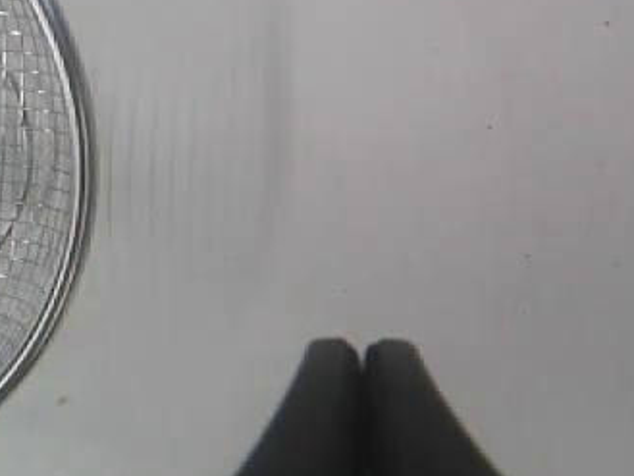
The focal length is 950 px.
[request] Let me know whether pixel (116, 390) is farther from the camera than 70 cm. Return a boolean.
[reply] false
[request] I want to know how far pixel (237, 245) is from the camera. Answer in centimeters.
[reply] approximately 32.0 cm
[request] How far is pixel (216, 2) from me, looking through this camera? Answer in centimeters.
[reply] approximately 30.8 cm
